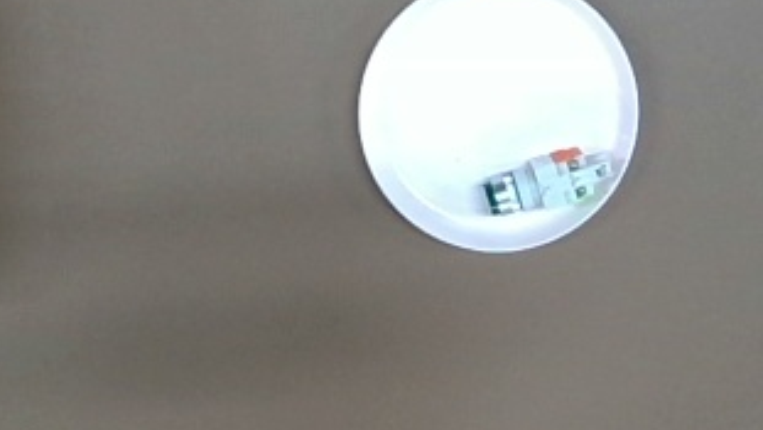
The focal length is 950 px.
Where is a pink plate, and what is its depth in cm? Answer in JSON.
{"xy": [462, 79], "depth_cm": 63.9}
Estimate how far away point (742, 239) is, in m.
0.654
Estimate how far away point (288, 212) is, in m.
0.661
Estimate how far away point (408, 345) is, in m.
0.673
